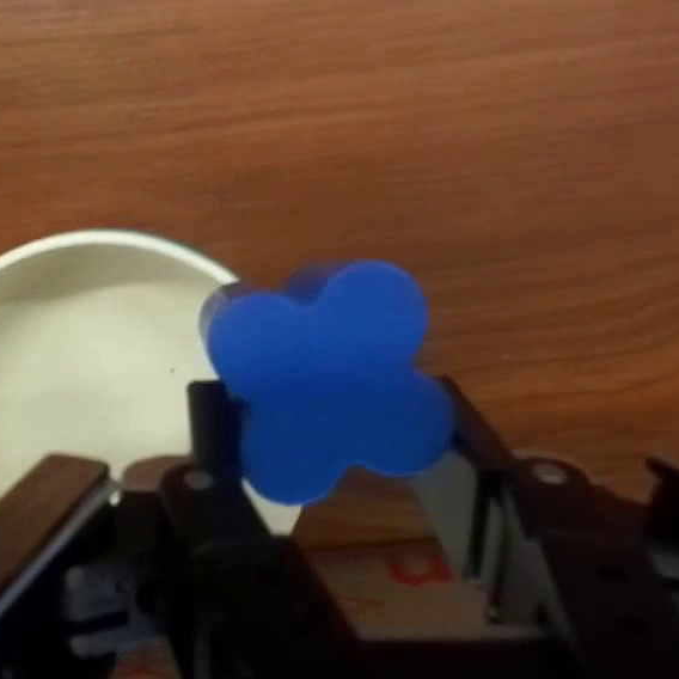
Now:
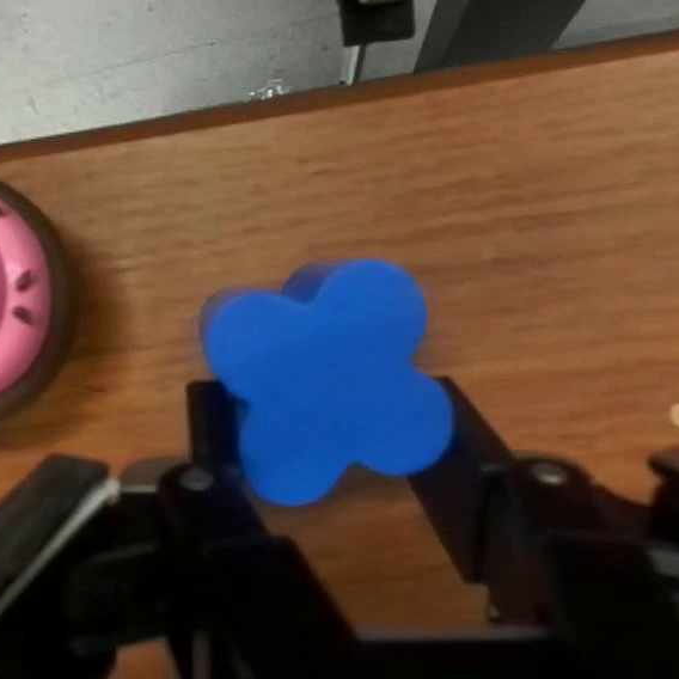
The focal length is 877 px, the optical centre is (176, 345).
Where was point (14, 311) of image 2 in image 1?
out of view
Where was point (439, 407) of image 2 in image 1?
on the gripper
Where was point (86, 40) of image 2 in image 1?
out of view
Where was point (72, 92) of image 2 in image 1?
out of view
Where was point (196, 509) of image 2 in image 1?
on the gripper
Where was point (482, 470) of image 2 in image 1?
on the gripper
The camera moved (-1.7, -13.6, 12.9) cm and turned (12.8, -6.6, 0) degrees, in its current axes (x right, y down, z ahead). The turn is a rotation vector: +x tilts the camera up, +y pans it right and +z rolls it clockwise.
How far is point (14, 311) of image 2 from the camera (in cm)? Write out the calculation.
In image 1: out of view, so can't triangulate
Estimated depth ≈ 16.8 cm
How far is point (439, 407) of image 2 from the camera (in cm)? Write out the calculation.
In image 1: it moves with the camera, so can't triangulate
Estimated depth ≈ 15.7 cm
